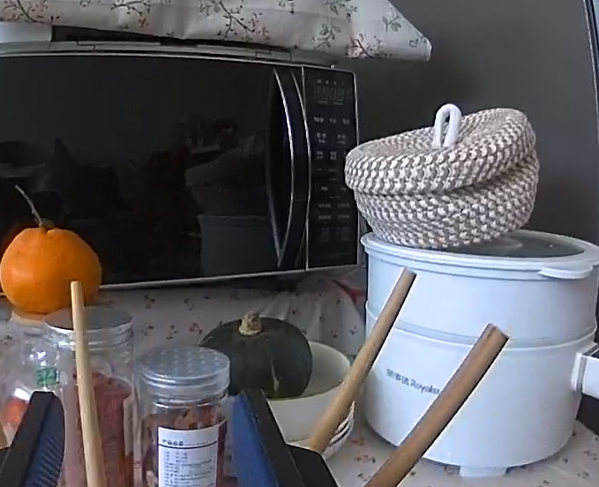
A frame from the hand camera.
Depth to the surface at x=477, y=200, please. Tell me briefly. The depth is 39.2 cm.
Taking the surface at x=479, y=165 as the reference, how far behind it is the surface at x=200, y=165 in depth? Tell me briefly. Roughly 19.3 cm.
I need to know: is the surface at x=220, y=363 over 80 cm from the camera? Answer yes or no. No.
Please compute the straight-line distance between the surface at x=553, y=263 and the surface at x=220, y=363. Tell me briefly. roughly 25.0 cm
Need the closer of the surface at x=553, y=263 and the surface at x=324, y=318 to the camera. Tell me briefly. Pretty sure it's the surface at x=553, y=263.
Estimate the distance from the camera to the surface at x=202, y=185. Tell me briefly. 57.4 cm.
